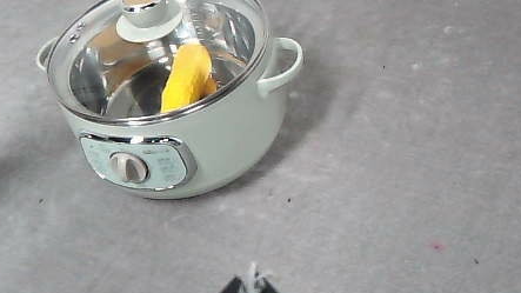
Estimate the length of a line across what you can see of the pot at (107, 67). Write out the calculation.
Actual span ≈ 21.6 cm
Edges: (78, 137), (269, 36)
Span in the image = √((269 - 78)² + (137 - 36)²) = 216 px
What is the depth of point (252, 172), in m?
0.604
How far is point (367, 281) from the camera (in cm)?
49.8
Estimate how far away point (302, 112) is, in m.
0.650
